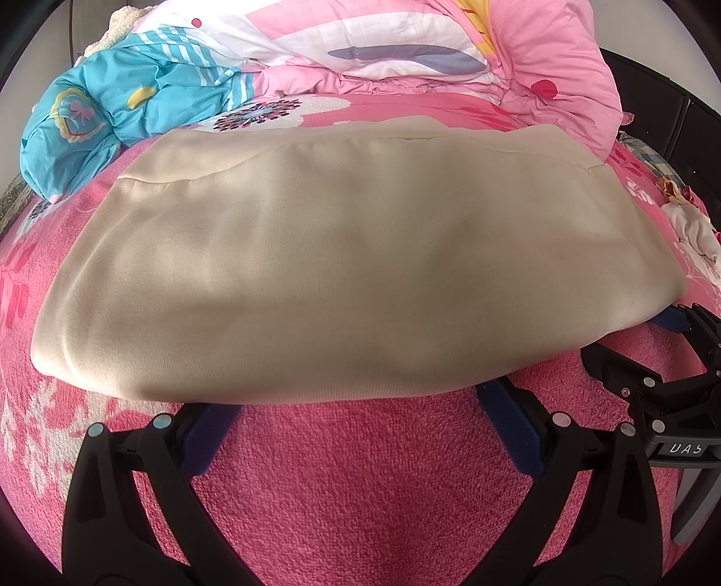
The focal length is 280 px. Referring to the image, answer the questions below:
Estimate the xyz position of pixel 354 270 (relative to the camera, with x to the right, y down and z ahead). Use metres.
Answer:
(-0.003, -0.006, 0.104)

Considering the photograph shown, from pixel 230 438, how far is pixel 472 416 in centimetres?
9.5

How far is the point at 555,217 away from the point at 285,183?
0.483 ft

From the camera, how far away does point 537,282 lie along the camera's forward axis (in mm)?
92

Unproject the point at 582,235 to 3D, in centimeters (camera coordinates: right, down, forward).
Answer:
(12.9, -3.1, 12.3)

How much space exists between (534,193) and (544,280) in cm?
7.1

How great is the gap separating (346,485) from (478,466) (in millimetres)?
49

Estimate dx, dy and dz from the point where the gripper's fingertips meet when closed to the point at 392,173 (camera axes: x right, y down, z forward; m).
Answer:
(0.015, -0.092, 0.001)

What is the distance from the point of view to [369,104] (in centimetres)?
32.8

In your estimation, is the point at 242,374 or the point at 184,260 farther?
the point at 184,260

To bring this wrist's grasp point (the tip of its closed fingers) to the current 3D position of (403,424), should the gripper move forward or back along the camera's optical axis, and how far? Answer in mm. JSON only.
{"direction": "back", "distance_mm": 39}

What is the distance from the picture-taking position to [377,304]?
3.77 inches

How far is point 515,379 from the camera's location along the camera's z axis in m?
0.101

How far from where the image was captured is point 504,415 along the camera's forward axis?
0.263 feet

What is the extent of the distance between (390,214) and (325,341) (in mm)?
62

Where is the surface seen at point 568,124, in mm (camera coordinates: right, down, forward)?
(337, -266, 299)

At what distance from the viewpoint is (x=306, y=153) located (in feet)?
0.455

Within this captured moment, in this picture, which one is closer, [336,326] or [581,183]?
[336,326]

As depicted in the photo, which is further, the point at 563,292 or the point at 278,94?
the point at 278,94

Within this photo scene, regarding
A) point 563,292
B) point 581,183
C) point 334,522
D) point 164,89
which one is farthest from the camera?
point 164,89

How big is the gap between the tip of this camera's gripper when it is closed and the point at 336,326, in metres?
0.046

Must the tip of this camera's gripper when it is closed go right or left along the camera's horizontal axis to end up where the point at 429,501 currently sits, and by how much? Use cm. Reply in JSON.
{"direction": "right", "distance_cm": 2.4}

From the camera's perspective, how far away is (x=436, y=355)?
83 millimetres

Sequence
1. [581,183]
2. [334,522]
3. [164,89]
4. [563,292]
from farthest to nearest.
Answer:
[164,89]
[581,183]
[563,292]
[334,522]

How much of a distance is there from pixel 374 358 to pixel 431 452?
43 millimetres

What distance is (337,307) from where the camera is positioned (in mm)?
96

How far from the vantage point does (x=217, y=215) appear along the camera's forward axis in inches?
4.86
